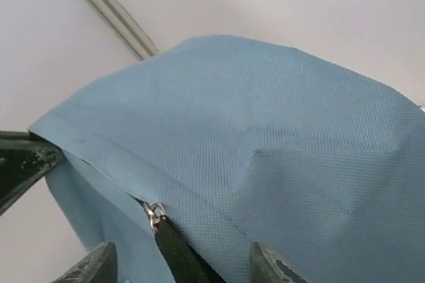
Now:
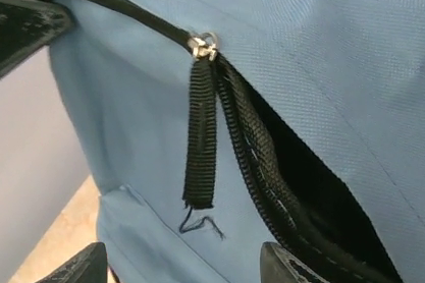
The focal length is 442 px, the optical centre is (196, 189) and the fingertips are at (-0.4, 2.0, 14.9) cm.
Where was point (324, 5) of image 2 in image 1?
[260, 163]
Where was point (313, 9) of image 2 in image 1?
[250, 170]
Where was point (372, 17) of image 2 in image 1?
[305, 171]
